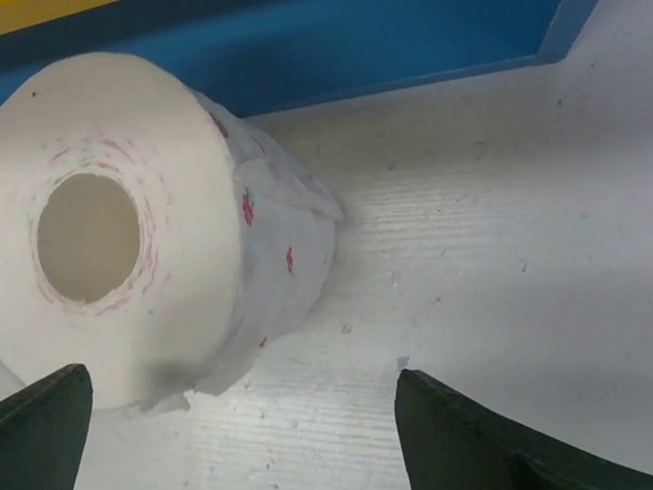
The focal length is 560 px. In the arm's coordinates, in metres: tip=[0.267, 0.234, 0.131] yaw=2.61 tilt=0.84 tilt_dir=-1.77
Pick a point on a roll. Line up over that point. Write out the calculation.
Roll: pixel (145, 221)
Spot straight below the gripper: (335, 323)
Offset right in the image ≈ -0.034 m
Offset up in the image ≈ 0.042 m
Image right, in the arm's axes = (cos(yaw), sin(yaw)) = (cos(2.61), sin(2.61)) = (-0.862, 0.507)
Image up, in the arm's axes = (-sin(yaw), cos(yaw)) = (-0.507, -0.862)
Move = offset right · image right + offset up · image up = -0.034 · (-0.862, 0.507) + 0.042 · (-0.507, -0.862) = (0.008, -0.053) m
Goal = tip + move = (0.267, 0.234) + (0.008, -0.053) = (0.275, 0.181) m
Length of the move = √(0.008² + (-0.053)²) = 0.054 m
Lined up before the move (within 0.02 m)? 0.054 ≥ 0.02, so no
